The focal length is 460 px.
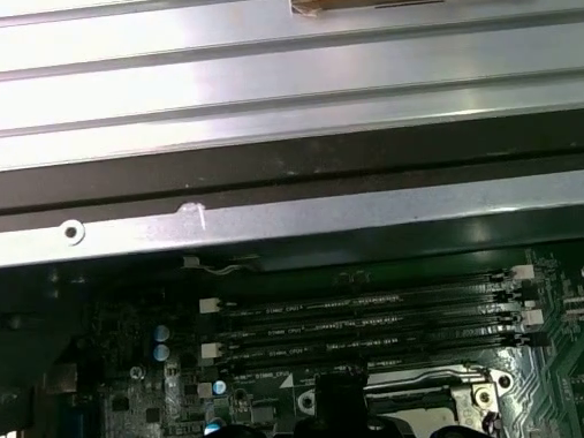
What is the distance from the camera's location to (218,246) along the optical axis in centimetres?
8.9

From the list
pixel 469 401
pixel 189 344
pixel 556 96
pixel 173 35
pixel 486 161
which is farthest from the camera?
pixel 173 35

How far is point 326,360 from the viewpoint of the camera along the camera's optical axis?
0.22m

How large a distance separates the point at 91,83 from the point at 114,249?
0.23 metres

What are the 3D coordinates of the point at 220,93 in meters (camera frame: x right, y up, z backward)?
(-0.042, 0.074, -0.272)

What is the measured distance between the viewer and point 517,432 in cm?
21.0

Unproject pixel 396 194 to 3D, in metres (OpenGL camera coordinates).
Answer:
(0.020, 0.005, -0.085)

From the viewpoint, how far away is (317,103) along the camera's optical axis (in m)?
0.27

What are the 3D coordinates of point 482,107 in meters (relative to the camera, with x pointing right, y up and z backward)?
(0.111, 0.065, -0.261)

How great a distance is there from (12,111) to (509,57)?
11.88 inches

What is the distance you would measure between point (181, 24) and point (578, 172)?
0.853 ft

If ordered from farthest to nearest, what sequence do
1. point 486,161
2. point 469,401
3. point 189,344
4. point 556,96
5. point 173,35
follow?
point 173,35, point 556,96, point 189,344, point 469,401, point 486,161

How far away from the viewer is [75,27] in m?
0.29

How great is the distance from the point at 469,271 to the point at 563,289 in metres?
0.05

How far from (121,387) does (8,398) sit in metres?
0.07

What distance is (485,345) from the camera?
0.713ft

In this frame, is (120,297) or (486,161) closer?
(486,161)

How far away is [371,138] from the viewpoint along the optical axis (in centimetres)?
8.6

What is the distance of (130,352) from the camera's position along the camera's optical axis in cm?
23.2

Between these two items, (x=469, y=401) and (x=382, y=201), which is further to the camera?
(x=469, y=401)

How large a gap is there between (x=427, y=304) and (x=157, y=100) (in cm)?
19.2

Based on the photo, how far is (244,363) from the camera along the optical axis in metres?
0.22

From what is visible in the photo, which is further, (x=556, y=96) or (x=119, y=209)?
(x=556, y=96)
